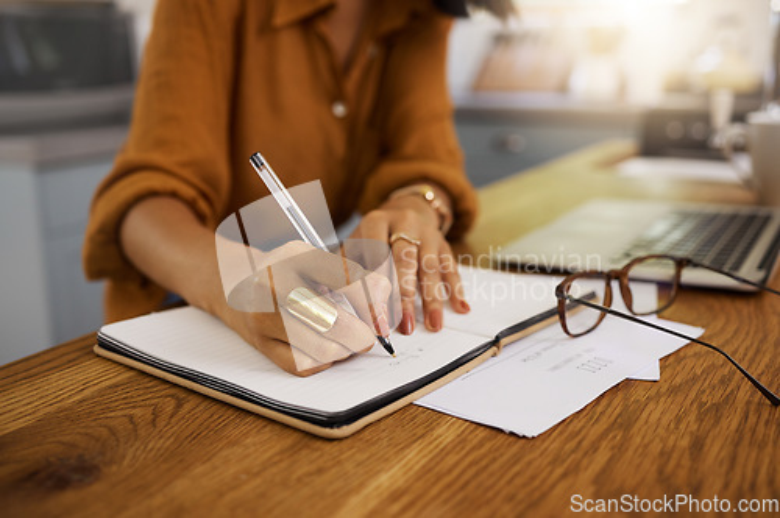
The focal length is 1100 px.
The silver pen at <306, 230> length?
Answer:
roughly 138 mm
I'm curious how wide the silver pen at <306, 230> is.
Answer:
roughly 9 mm
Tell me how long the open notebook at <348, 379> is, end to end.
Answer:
roughly 258 mm
